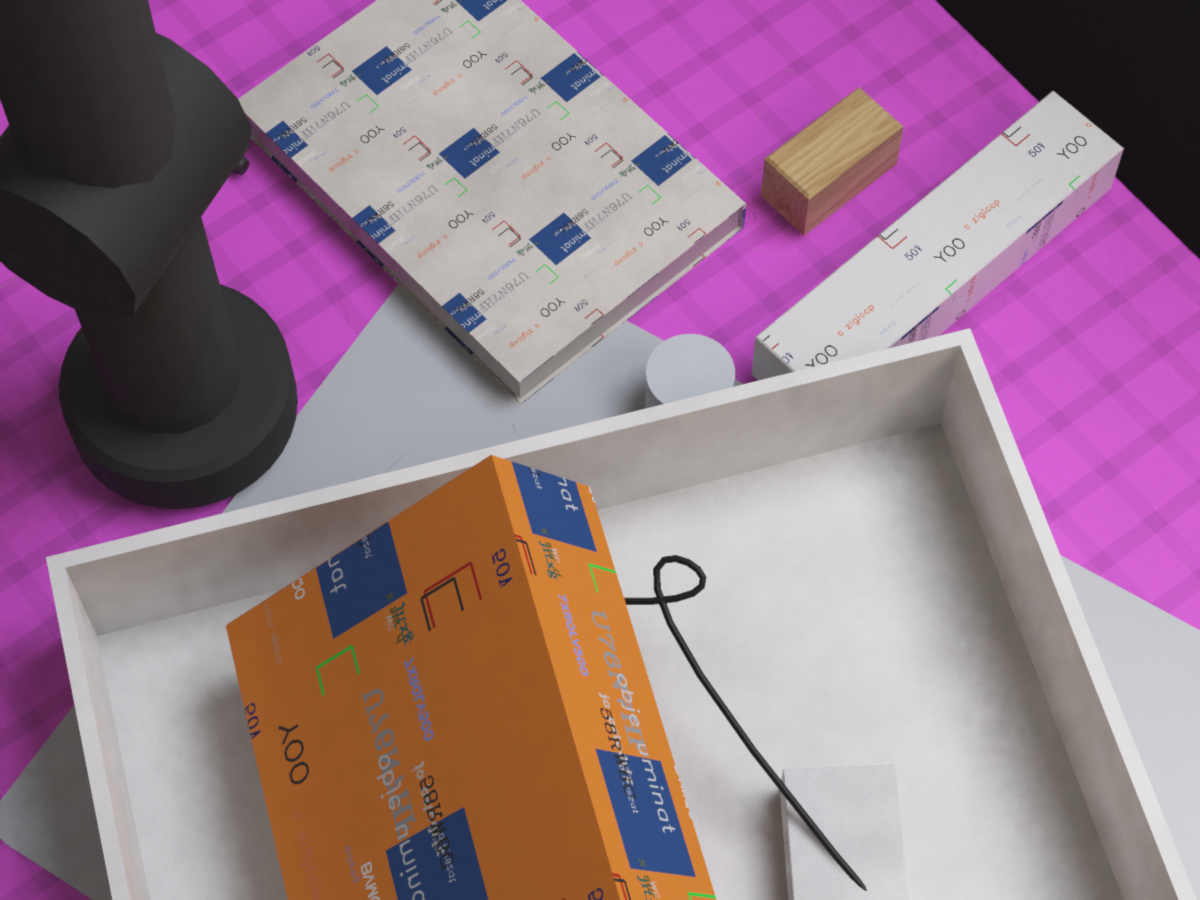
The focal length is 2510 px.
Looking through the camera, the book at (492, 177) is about 118 cm away.
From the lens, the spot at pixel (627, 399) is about 115 cm away.
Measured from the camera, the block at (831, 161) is 116 cm away.
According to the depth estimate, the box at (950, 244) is 114 cm from the camera.
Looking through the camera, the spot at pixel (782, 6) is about 125 cm away.
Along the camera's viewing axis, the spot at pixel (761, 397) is 106 cm out.
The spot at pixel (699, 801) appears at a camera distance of 105 cm.
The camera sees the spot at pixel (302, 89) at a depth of 120 cm.
